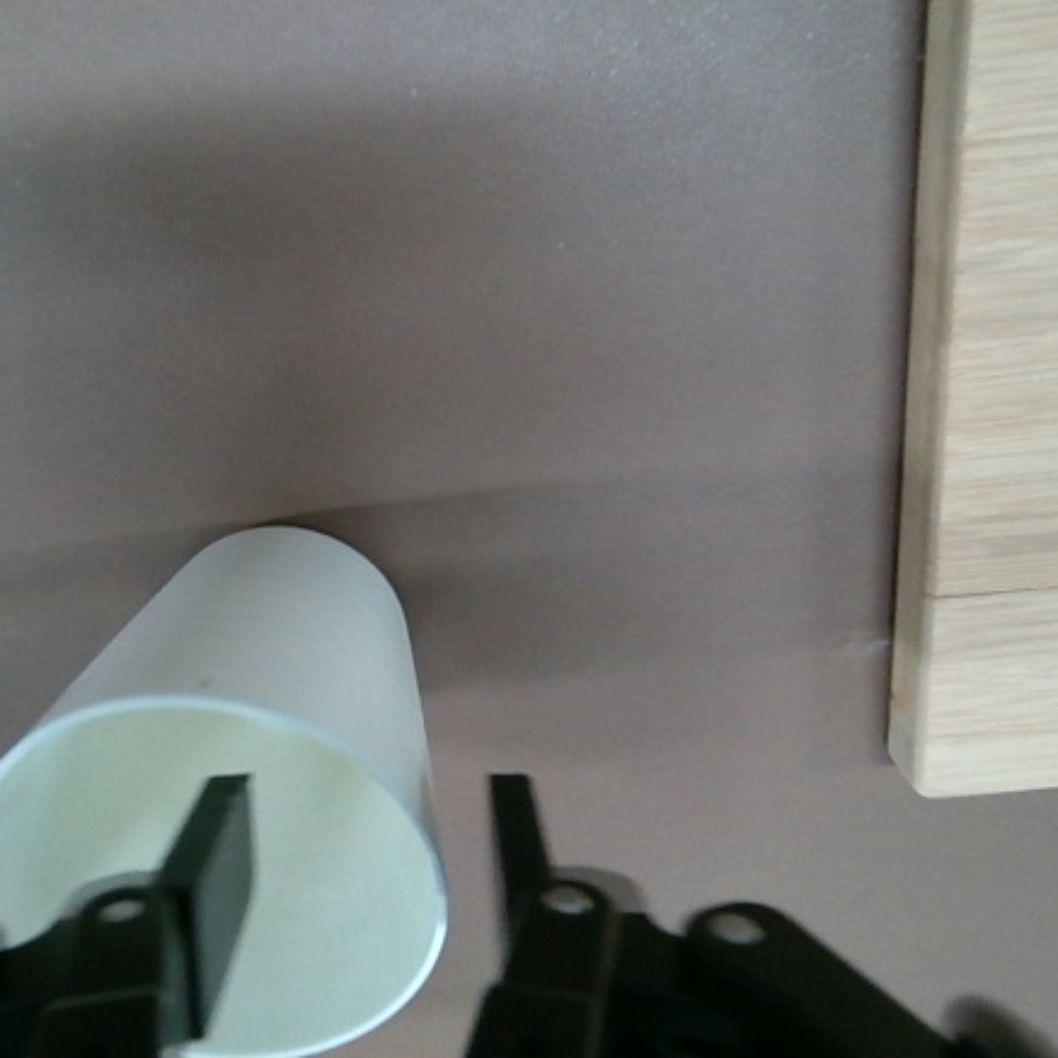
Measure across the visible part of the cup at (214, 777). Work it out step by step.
Real size ≈ 7.2 cm
Edge pixels: (91, 663), (427, 974)
Size in the image = √((427 − 91)² + (974 − 663)²) = 458 px
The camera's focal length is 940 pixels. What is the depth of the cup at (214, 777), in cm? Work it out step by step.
Distance = focal length × real size ÷ size in the image = 940 × 7.2 ÷ 458 = 14.8 cm
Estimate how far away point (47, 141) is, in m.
0.179
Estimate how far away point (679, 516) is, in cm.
20.5
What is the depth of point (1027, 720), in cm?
20.9
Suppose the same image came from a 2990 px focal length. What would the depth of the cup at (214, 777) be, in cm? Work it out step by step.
Distance = focal length × real size ÷ size in the image = 2990 × 7.2 ÷ 458 = 47.0 cm
